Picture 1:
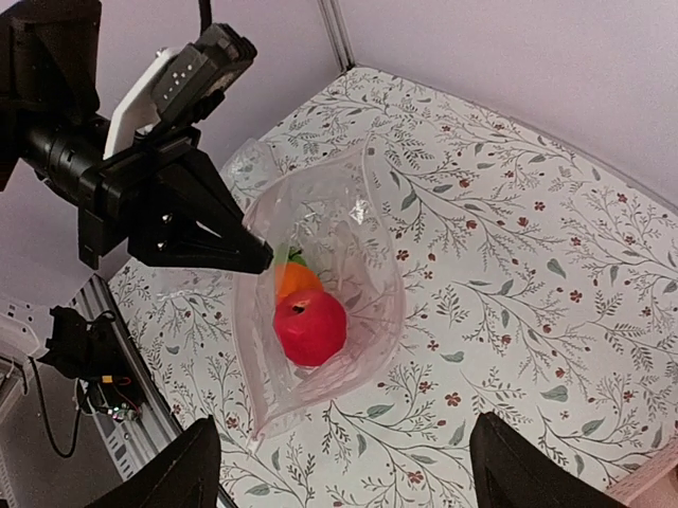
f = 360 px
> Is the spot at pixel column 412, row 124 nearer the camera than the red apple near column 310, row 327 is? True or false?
false
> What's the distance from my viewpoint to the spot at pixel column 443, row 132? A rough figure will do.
570 millimeters
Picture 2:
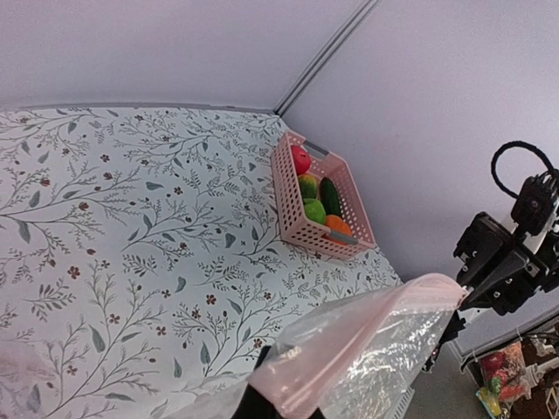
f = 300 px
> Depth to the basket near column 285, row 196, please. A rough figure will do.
616 millimeters
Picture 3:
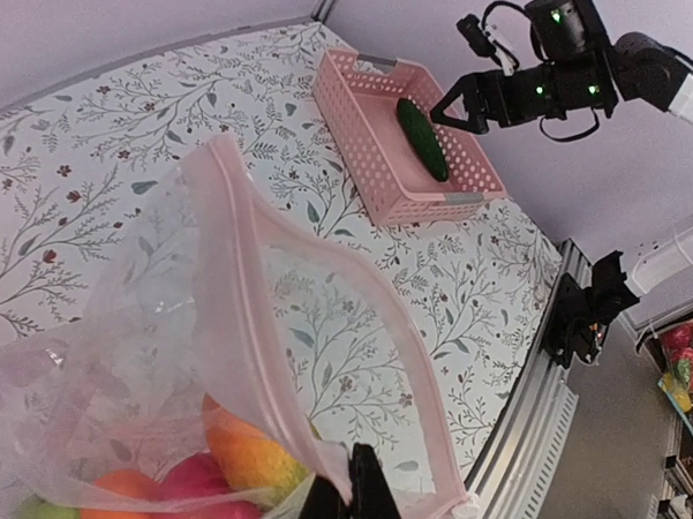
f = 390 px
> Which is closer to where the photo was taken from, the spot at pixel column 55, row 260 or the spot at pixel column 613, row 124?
the spot at pixel column 55, row 260
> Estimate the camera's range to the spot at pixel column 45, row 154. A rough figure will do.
351 millimeters
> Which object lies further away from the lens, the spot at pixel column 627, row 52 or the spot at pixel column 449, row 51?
the spot at pixel column 449, row 51
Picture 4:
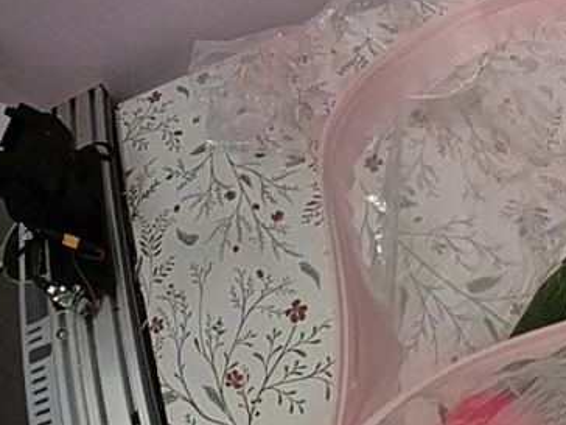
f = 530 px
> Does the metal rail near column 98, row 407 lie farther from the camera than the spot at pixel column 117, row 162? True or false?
false
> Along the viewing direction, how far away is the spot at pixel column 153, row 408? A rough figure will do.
423 millimeters
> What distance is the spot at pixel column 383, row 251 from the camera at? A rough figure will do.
451 millimeters
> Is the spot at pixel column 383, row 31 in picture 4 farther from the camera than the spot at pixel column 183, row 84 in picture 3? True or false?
true
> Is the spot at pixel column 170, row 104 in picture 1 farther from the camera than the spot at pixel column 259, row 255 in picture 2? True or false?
false
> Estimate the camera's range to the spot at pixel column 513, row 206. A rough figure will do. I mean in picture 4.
460 millimeters
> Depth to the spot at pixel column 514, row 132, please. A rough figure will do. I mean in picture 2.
574 millimeters
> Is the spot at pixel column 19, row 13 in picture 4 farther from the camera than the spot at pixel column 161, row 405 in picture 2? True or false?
true
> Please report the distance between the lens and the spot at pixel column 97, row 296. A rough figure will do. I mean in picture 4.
486 millimeters
